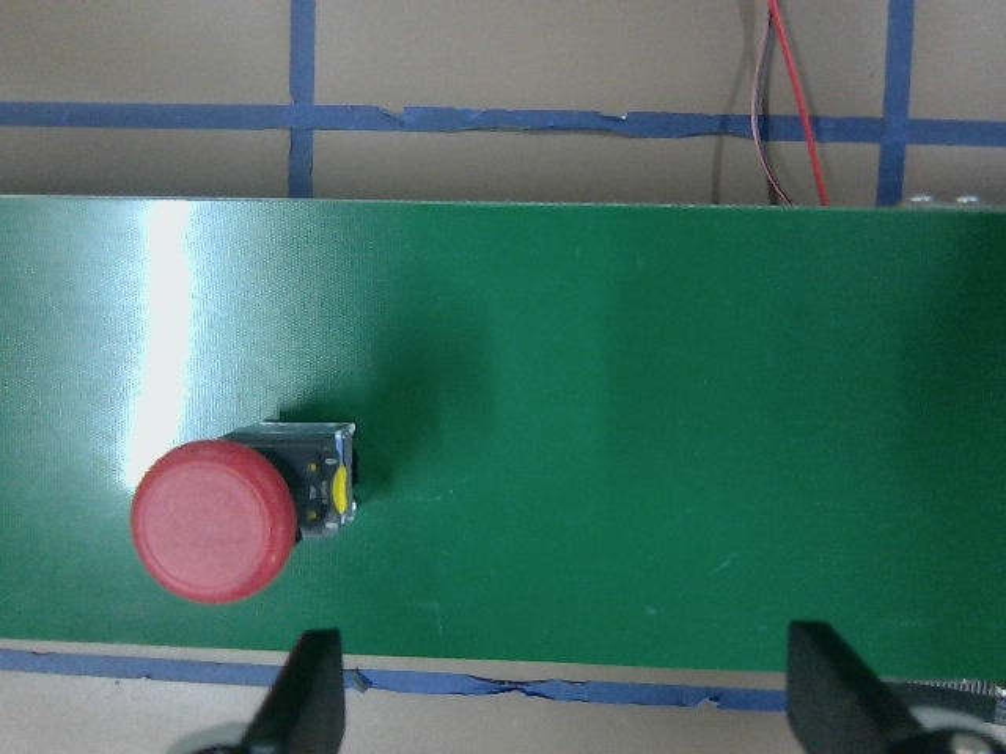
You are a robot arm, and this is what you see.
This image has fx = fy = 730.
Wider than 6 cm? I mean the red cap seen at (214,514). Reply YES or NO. NO
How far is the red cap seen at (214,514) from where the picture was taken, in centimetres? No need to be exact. 18
